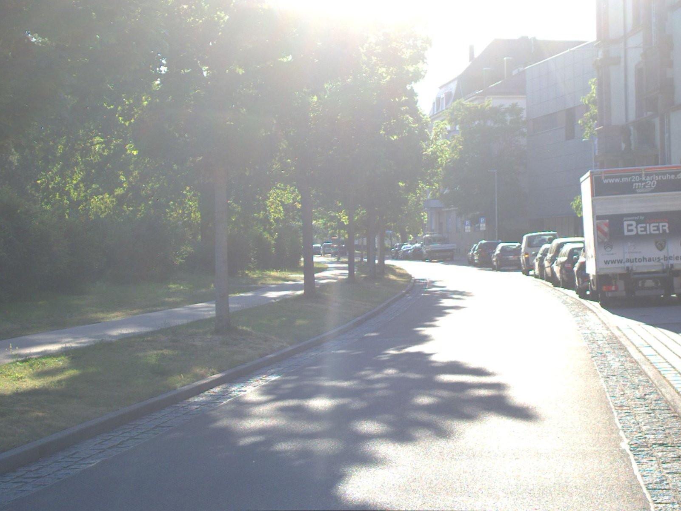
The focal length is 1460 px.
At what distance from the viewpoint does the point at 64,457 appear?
36.4ft

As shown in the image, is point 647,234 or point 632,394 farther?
point 647,234

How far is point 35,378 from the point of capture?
1573 centimetres

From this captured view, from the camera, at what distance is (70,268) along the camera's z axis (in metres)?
32.9

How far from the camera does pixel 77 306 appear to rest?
101ft

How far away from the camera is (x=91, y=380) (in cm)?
1579

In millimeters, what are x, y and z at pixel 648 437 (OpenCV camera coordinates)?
(2406, 1414, 11363)

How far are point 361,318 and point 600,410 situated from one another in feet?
54.0

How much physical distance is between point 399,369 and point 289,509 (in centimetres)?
968

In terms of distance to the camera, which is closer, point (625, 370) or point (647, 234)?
point (625, 370)

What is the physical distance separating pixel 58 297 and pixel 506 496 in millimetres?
25673

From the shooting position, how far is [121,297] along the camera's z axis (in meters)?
35.3

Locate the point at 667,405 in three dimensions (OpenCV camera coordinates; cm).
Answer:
(305, 139, 1359)

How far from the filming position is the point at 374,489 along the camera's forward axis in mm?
9012

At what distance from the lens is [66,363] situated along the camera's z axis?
1749 cm

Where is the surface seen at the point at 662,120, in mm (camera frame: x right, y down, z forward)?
(13866, -5785, 62760)

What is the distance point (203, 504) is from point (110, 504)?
0.59 metres

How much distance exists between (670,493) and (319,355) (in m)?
13.0

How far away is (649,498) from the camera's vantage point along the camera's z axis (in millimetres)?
8637

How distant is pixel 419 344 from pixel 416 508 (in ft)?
48.0

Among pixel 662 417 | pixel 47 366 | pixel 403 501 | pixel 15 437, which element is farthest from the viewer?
pixel 47 366

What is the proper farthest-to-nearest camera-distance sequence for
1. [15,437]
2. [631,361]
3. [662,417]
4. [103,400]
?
[631,361] > [103,400] > [662,417] > [15,437]

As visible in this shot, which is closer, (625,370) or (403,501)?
(403,501)
